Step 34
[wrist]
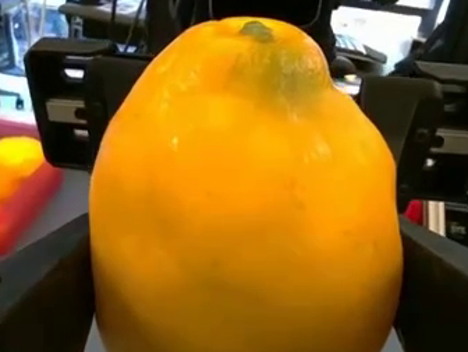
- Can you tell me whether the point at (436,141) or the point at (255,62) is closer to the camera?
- The point at (255,62), I think.
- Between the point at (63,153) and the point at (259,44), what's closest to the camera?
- Pretty sure it's the point at (259,44).
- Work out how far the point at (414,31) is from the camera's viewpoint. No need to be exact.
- 342 cm or so.
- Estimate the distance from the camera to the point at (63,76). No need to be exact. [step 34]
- I'd estimate 16 cm.
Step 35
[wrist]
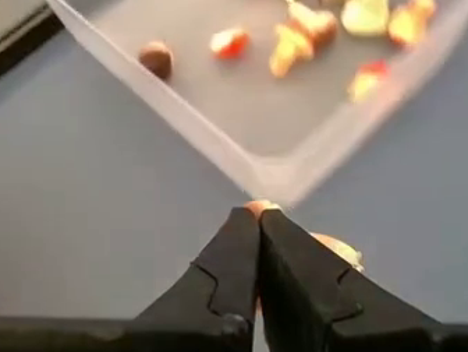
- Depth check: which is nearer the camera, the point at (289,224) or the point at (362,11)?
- It looks like the point at (289,224) is nearer.
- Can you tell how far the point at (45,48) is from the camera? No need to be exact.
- I'd say 36 cm.
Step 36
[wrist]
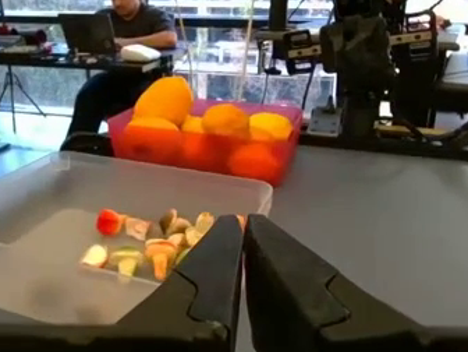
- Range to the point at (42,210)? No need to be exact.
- Around 48 cm.
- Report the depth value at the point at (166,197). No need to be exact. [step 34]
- Maybe 8 cm.
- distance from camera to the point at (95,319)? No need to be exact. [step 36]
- It's roughly 32 cm from the lens.
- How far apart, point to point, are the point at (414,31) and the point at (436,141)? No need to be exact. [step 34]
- It comes to 365 cm.
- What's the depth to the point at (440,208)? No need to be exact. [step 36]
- That's 56 cm.
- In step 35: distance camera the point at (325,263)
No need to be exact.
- The depth is 8 cm.
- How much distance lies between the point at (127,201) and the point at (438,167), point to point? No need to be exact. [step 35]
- Somewhere around 18 cm.
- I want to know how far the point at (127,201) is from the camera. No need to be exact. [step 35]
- About 28 cm.
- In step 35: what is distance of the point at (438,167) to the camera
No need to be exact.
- About 26 cm.
